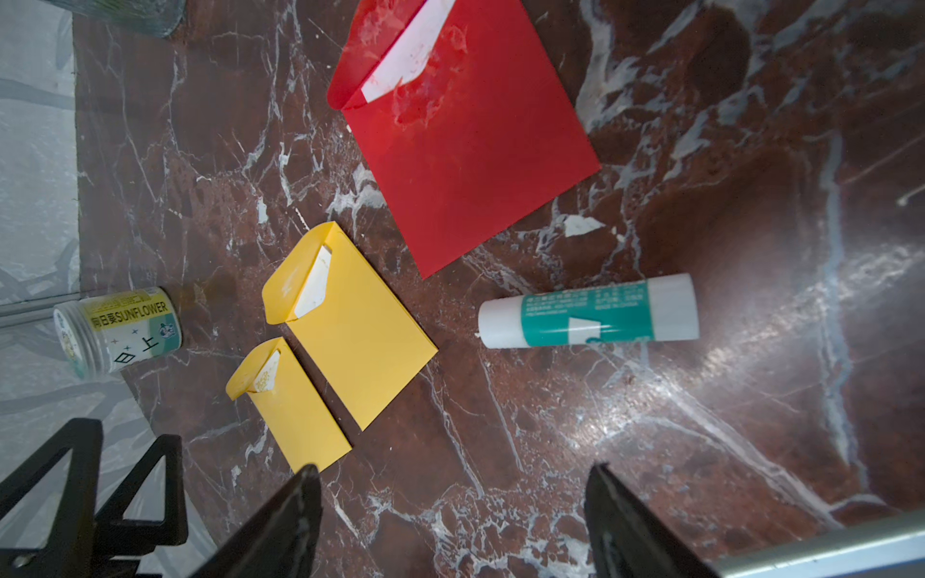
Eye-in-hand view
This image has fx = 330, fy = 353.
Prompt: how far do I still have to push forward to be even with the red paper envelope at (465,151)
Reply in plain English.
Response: Counting only the direction the gripper points, the red paper envelope at (465,151) is ahead of the jaw tips by 116mm.

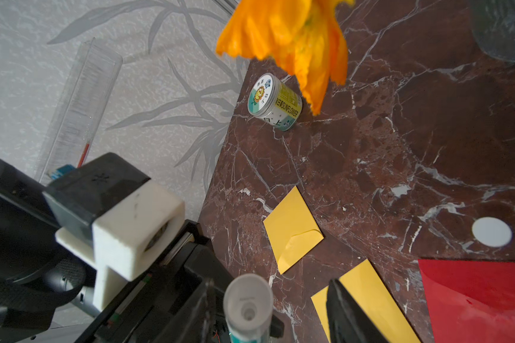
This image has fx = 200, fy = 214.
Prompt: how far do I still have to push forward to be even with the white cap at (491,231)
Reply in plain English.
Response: Counting only the direction the gripper points, the white cap at (491,231) is ahead of the jaw tips by 76mm.

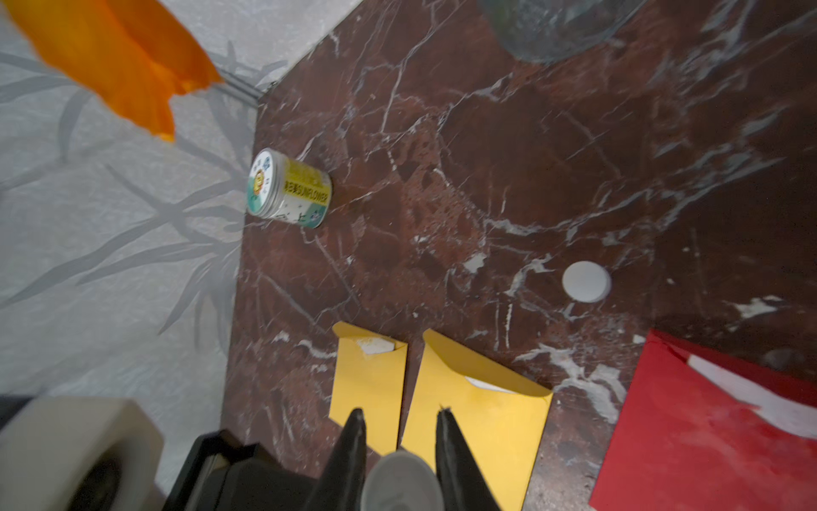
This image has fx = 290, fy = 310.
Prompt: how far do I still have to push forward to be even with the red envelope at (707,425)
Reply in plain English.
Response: Counting only the direction the gripper points, the red envelope at (707,425) is ahead of the jaw tips by 36mm.

